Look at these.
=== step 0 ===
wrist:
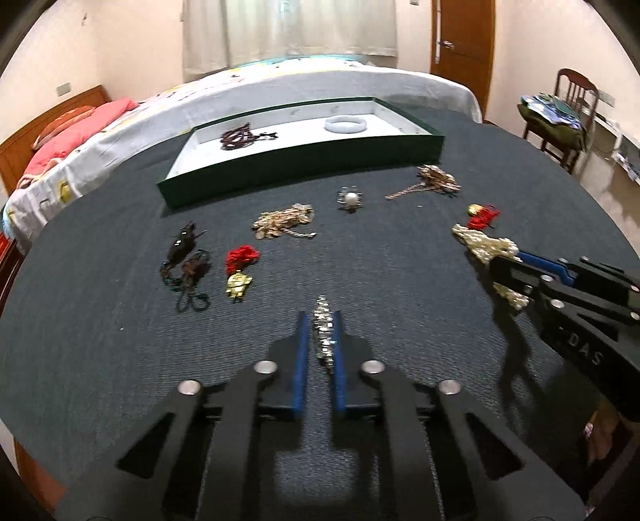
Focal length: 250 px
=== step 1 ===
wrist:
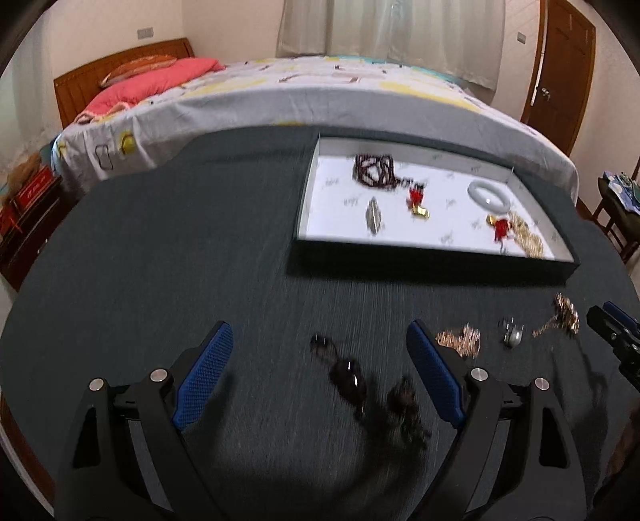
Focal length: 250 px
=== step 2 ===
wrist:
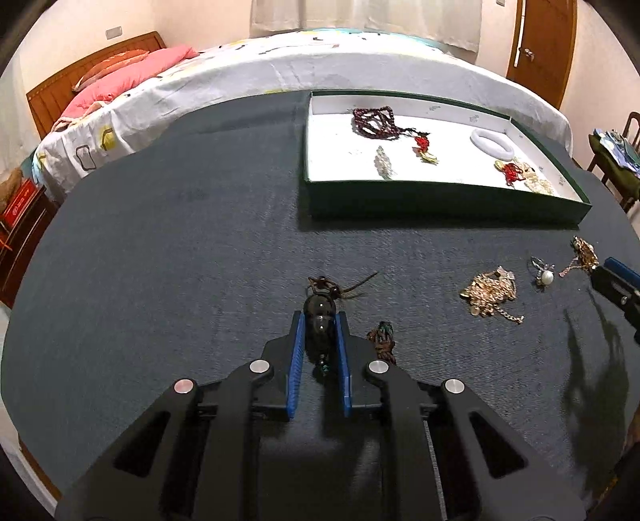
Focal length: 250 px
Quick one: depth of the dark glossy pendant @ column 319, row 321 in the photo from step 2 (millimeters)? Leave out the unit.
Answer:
115
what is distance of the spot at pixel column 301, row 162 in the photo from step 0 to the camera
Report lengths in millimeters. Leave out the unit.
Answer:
231
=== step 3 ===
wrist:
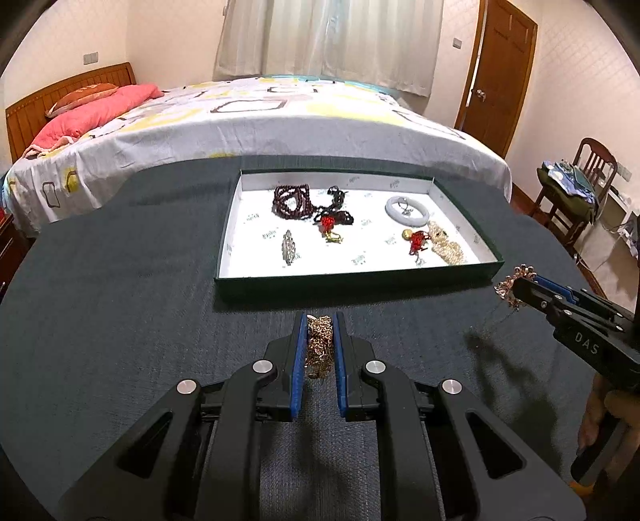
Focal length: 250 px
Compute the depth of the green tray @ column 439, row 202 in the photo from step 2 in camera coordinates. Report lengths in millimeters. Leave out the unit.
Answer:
160
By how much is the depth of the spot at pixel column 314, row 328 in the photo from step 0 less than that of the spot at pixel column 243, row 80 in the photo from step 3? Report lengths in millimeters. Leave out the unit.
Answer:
1147
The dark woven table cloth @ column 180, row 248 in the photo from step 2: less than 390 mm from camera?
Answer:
Yep.
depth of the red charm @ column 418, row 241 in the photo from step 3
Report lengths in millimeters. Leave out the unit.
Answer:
289
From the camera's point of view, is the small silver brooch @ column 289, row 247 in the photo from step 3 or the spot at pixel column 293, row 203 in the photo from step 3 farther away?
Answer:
spot at pixel column 293, row 203 in the photo from step 3
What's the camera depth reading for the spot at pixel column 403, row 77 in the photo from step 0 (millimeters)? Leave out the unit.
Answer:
492
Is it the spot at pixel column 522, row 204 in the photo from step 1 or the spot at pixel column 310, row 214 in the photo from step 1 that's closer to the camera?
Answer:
spot at pixel column 310, row 214 in the photo from step 1
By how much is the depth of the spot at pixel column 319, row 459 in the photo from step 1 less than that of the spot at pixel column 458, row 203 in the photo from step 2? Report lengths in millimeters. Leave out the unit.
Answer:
51
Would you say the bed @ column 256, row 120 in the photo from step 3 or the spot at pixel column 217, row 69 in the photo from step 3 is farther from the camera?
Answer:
spot at pixel column 217, row 69 in the photo from step 3
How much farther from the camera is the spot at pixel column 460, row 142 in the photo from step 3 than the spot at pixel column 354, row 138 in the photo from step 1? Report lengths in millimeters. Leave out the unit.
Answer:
213
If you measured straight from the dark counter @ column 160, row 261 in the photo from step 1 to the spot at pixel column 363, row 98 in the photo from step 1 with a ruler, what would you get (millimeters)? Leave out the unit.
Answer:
480
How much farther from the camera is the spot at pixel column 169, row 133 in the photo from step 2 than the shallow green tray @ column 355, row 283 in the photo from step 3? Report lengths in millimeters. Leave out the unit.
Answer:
121
